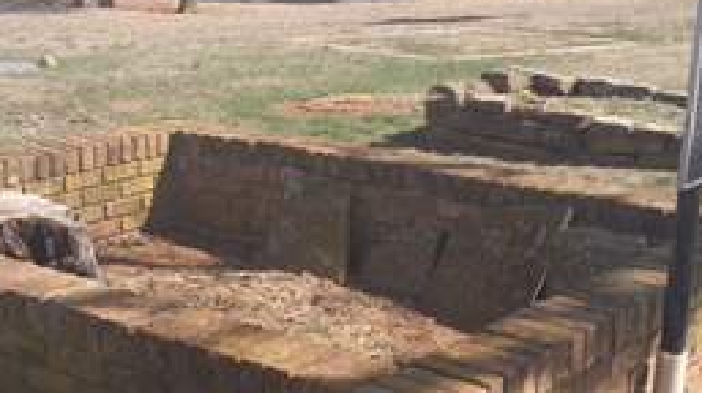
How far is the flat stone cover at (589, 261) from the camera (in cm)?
455.5
